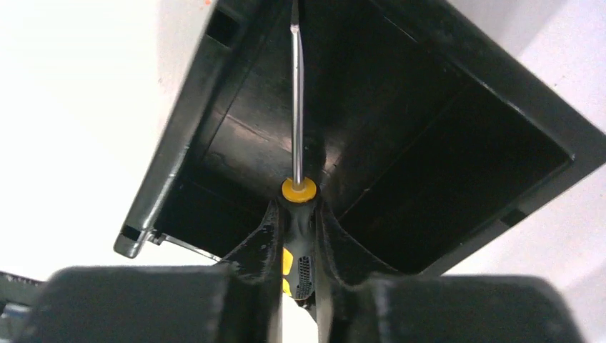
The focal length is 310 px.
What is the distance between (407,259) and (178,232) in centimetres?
12.3

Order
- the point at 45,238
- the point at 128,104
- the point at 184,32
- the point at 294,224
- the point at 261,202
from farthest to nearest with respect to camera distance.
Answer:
the point at 45,238
the point at 261,202
the point at 128,104
the point at 184,32
the point at 294,224

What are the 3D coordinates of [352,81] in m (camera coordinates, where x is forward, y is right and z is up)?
(0.161, 0.025, 0.047)

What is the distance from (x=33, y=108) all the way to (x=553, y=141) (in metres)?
0.261

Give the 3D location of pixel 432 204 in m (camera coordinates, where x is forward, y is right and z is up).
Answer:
(0.146, 0.060, -0.016)

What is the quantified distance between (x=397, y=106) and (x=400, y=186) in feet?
0.143

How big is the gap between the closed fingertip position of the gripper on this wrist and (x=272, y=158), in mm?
51

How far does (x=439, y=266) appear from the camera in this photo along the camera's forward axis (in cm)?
13.3

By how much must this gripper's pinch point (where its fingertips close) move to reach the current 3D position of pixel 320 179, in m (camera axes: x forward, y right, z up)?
(0.048, 0.011, 0.012)

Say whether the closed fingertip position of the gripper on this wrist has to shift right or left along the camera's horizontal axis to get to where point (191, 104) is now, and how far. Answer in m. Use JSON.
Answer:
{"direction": "left", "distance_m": 0.042}

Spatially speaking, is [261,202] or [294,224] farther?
[261,202]

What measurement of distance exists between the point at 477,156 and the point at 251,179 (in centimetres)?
12.9

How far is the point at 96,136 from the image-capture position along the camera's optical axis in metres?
0.192

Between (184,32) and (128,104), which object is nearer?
(184,32)

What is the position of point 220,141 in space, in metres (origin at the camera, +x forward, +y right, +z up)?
(0.185, -0.051, 0.018)

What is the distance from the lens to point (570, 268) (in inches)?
9.34

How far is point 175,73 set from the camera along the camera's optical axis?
0.548ft

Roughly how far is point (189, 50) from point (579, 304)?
359 mm

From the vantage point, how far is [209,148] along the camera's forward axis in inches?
7.41

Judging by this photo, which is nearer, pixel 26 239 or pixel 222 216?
pixel 222 216

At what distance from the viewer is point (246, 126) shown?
17.9cm

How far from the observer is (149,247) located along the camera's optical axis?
0.806ft

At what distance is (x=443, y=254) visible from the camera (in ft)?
0.429

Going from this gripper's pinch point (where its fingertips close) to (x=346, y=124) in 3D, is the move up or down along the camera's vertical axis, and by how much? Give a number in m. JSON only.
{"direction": "up", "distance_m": 0.044}

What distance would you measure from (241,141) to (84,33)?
0.320 feet

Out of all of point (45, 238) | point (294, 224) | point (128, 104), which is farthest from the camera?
point (45, 238)

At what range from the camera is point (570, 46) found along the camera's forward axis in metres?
0.149
